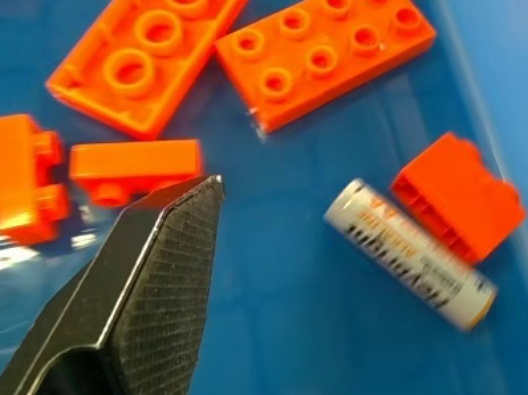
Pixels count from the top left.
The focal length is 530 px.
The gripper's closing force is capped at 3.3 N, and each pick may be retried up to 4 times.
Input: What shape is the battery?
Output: A cylinder
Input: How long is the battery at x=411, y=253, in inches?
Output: 1.9 inches
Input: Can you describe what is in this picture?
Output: Several orange toy bricks and a battery lie on a blue surface, with a dark gripper finger reaching in from the lower left.
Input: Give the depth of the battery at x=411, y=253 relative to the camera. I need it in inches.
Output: 5.4 inches
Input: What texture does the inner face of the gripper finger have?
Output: A fine grid of ridges
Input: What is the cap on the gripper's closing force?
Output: 3.3 N
